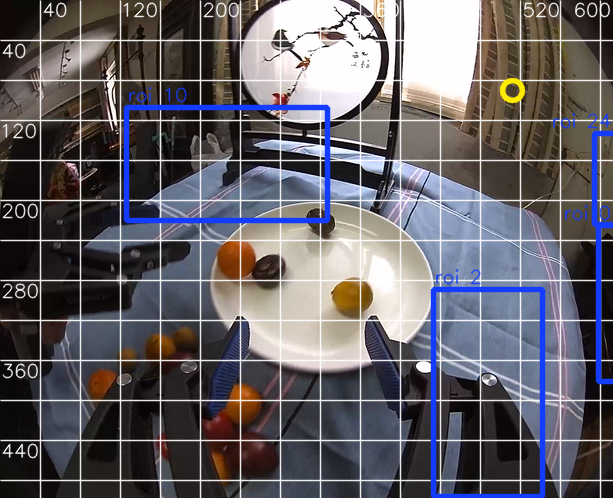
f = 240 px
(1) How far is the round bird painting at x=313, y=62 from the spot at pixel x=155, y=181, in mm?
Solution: approximately 2047 millimeters
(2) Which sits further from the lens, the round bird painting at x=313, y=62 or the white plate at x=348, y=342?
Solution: the round bird painting
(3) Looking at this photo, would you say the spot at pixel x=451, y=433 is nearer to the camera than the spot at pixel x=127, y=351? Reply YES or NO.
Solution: YES
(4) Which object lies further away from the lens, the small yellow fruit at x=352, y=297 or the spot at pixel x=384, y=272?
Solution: the spot at pixel x=384, y=272
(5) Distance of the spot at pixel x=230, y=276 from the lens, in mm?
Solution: approximately 259 millimeters
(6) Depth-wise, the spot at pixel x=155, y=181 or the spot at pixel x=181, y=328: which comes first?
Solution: the spot at pixel x=181, y=328
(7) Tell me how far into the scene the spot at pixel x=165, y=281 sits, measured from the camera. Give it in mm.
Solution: approximately 285 millimeters
